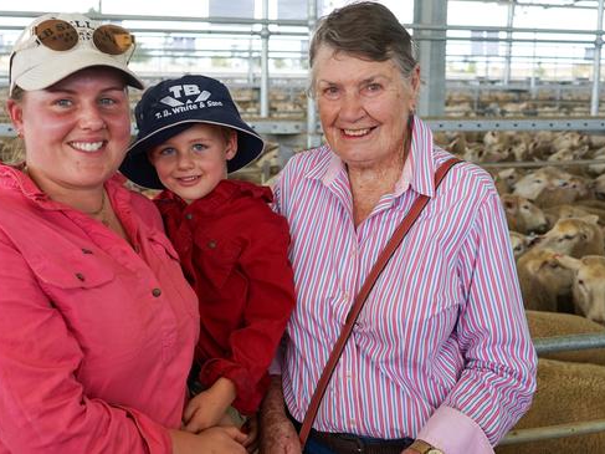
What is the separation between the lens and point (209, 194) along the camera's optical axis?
6.13 feet

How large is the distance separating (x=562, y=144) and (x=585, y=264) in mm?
10003

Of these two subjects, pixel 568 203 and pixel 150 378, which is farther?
pixel 568 203

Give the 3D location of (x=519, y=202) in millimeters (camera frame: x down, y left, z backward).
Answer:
(-232, -2026, -7263)

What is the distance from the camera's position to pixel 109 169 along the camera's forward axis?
1.42 m

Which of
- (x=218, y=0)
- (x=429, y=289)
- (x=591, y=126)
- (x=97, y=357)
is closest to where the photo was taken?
(x=97, y=357)

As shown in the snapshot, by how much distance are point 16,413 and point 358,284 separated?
32.0 inches

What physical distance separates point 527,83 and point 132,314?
2216 cm

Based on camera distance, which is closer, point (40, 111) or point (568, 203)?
point (40, 111)

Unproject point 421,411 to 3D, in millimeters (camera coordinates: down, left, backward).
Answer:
(420, -272, -1767)

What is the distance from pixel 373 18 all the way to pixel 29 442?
111 centimetres

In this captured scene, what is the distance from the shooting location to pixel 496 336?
172 cm

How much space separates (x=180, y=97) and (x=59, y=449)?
0.89m

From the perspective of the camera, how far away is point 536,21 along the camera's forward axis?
2424 cm

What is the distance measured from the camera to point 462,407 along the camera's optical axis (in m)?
1.71

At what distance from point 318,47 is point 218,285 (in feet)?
1.95

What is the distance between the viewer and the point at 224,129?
1909 millimetres

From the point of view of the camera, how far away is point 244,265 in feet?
5.83

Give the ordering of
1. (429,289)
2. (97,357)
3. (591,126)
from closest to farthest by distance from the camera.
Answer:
(97,357) < (429,289) < (591,126)

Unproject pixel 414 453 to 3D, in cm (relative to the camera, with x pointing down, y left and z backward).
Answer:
(49, -24, -167)

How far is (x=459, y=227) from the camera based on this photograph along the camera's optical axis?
5.53 ft

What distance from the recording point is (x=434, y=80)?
8499 mm

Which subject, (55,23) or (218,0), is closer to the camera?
(55,23)
